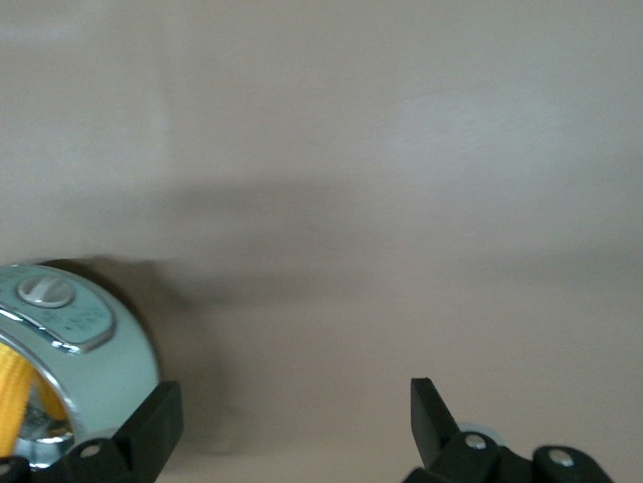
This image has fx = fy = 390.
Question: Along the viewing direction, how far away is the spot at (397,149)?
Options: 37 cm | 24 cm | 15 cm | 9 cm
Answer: 37 cm

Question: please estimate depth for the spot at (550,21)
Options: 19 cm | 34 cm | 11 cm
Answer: 34 cm

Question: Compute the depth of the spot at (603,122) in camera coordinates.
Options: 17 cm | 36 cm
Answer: 36 cm

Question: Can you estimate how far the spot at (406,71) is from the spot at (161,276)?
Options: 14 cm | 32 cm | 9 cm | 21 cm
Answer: 32 cm

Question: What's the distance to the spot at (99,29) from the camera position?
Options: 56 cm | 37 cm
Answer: 37 cm

